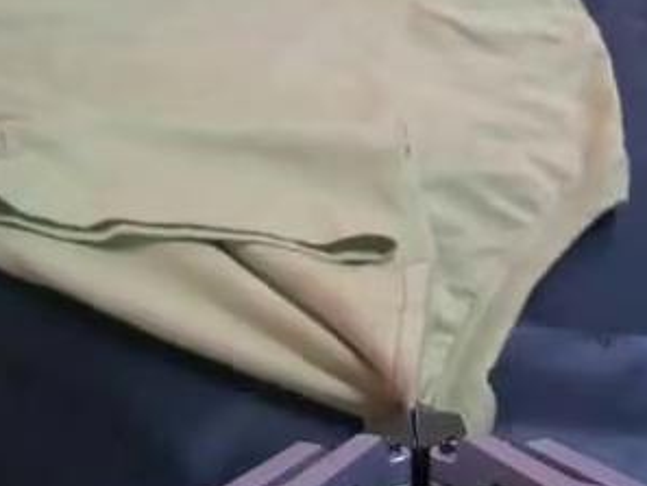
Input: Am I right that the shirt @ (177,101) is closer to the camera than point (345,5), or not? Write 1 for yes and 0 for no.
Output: 1
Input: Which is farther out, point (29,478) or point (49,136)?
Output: point (49,136)
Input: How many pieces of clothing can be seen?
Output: There is one piece of clothing in view.
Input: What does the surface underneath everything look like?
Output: It is a dark navy blue surface.
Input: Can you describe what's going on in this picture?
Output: A pale yellow garment that looks like a shirt lies partly folded and wrinkled. A gripper at the bottom of the view has its jaws at the garment's lower edge, where the fabric is bunched together.
